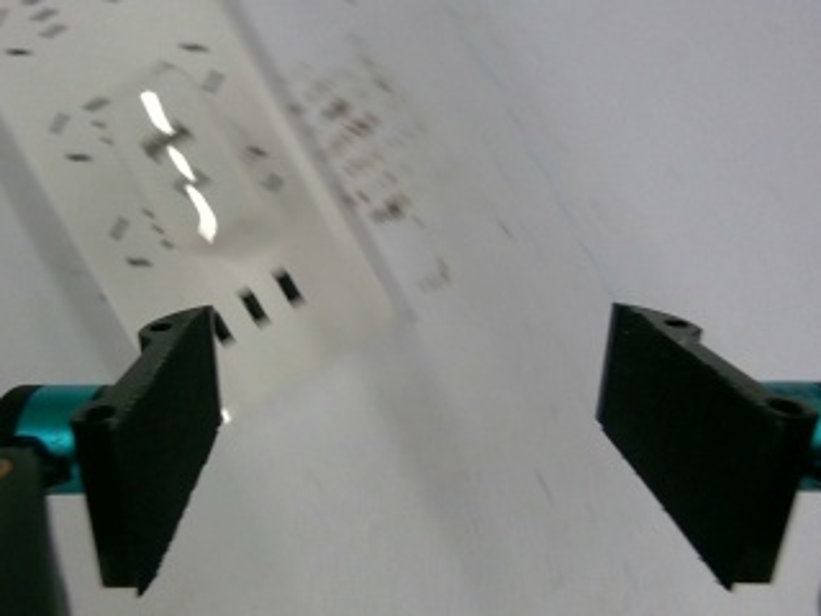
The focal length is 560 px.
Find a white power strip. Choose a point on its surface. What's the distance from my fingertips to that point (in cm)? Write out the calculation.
Where the fingertips would meet: at (394, 350), depth ≈ 11.2 cm
White power strip: at (193, 201), depth ≈ 19.3 cm
Ahead = object depth - fingertip depth = 19.3 - 11.2 = 8.1 cm
Right of the fingertips ≈ -6.3 cm
Down from the fingertips ≈ -4.6 cm
Straight-line distance = √(ahead² + right² + down²) = √(8.1² + (-6.3)² + (-4.6)²) = 11.2 cm
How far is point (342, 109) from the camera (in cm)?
22.2
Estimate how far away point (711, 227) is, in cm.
22.8
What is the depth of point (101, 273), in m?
0.192
